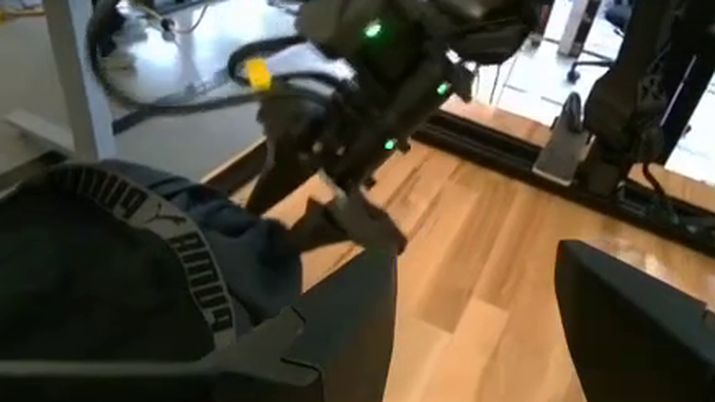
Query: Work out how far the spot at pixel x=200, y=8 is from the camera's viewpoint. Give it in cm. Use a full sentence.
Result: The spot at pixel x=200, y=8 appears at a camera distance of 295.7 cm.
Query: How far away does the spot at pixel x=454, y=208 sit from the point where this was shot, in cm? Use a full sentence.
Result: The estimated depth of the spot at pixel x=454, y=208 from the camera is 62.9 cm.
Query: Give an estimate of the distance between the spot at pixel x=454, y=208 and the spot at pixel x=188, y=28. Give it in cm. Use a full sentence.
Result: The Euclidean distance from the spot at pixel x=454, y=208 to the spot at pixel x=188, y=28 measures 251.6 cm.
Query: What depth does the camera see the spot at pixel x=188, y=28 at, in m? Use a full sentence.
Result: The spot at pixel x=188, y=28 appears at a camera distance of 2.770 m.
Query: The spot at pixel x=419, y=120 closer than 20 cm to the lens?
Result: no
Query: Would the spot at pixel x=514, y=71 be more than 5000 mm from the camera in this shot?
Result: no
